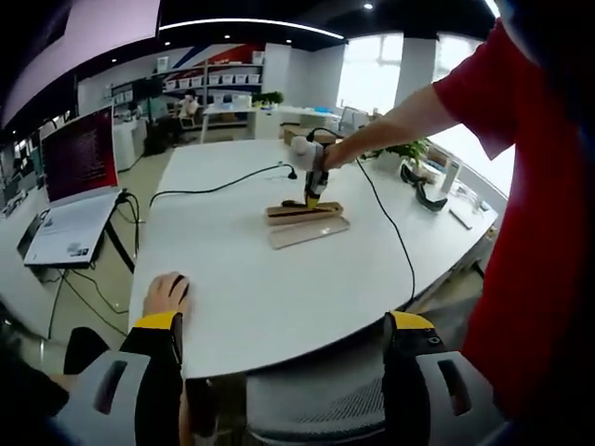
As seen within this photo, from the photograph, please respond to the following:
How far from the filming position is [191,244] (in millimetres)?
439

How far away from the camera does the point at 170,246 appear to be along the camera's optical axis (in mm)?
423

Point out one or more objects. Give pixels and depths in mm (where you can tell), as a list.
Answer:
- chair (316, 409)
- laptop (70, 186)
- case (302, 212): 575 mm

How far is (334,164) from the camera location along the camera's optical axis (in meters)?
0.429

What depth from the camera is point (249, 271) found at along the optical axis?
15.90 inches

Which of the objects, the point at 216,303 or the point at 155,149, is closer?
the point at 216,303

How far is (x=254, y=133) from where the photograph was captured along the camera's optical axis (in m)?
2.926

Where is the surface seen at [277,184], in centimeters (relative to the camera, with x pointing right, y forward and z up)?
(-5.3, 72.0, 15.1)

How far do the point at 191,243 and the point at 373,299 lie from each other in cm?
44.3

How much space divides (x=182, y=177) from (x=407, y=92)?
128.03 inches

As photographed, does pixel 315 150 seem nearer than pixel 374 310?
No

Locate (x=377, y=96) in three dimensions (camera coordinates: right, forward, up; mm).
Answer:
(1630, 2882, 2442)

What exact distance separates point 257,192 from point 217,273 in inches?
13.66

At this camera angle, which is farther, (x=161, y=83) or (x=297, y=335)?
(x=161, y=83)

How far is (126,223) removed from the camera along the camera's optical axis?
5.175ft

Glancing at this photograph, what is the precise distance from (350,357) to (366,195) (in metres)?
0.610

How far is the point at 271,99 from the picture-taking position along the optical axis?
10.363 ft

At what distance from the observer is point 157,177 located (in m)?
2.359
